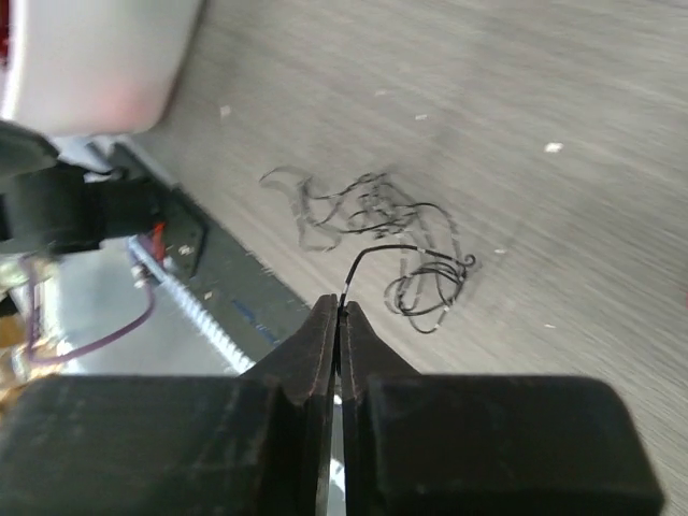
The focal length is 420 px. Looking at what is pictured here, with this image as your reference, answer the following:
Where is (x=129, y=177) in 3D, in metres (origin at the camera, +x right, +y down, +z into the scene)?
(-0.254, -0.094, 0.492)

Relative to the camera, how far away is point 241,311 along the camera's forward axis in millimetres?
408

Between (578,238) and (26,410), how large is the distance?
0.767ft

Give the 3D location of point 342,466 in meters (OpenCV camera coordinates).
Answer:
(0.000, 0.030, 0.061)

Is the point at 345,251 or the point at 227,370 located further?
the point at 227,370

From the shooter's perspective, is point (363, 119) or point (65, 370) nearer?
point (363, 119)

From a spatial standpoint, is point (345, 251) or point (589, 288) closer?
point (589, 288)

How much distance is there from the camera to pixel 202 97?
1.275 ft

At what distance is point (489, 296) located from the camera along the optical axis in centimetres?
25.1

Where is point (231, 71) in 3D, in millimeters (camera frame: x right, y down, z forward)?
(-97, -159, 358)

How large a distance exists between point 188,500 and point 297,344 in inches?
2.73

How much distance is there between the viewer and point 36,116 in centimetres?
32.8

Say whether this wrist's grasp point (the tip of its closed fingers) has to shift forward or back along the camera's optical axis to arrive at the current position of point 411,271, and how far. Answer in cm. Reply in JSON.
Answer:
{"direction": "forward", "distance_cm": 13.3}

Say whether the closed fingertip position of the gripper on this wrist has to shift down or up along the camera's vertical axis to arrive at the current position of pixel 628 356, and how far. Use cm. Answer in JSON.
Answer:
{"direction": "down", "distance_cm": 3.2}

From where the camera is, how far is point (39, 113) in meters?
0.328

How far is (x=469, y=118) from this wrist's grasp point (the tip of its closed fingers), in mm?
151

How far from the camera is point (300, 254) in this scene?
1.134 feet

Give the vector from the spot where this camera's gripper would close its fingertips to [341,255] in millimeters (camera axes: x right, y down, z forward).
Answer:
(0, -20, 169)

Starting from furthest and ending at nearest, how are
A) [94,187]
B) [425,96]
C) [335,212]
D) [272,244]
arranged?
[94,187] > [272,244] > [335,212] > [425,96]

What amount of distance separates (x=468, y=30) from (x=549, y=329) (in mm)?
171

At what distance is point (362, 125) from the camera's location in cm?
28.5

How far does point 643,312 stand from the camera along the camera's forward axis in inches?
7.99

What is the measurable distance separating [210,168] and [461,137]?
0.827 ft

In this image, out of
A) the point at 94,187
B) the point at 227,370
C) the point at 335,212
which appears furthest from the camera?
the point at 227,370

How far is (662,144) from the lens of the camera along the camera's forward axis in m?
0.187

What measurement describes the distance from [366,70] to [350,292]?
0.156 m

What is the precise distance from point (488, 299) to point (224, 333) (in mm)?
283
